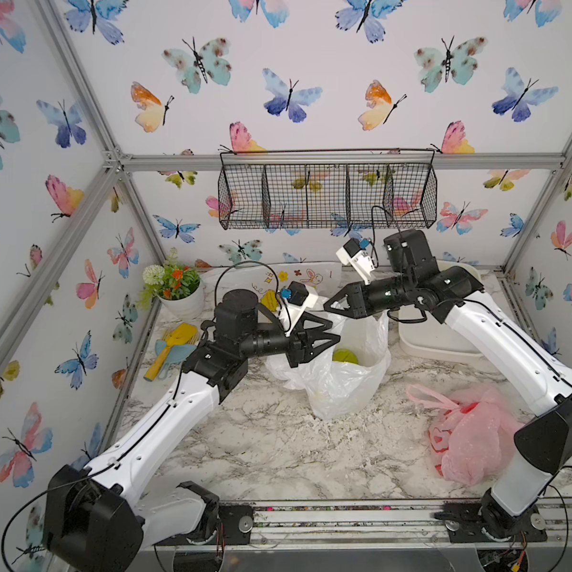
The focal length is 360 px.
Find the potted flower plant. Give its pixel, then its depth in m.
(175, 285), 0.976 m
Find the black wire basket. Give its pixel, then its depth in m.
(266, 189), 0.997 m
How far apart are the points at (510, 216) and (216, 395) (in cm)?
103.0
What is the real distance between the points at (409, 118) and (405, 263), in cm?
50.3
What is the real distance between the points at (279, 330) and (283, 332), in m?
0.009
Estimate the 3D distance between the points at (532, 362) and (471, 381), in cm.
53.0
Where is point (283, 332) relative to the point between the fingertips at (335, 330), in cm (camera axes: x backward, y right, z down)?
5.8, -9.4, -0.1
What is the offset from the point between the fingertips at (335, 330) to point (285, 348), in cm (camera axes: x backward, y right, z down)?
5.5, -9.2, 2.8
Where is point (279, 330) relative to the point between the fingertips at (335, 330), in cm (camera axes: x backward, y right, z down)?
5.7, -10.2, -0.5
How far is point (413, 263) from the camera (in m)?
0.582
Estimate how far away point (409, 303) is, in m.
0.631
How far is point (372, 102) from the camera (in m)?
0.864
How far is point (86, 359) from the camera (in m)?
0.876
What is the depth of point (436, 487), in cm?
80.5
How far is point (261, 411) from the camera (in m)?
0.916
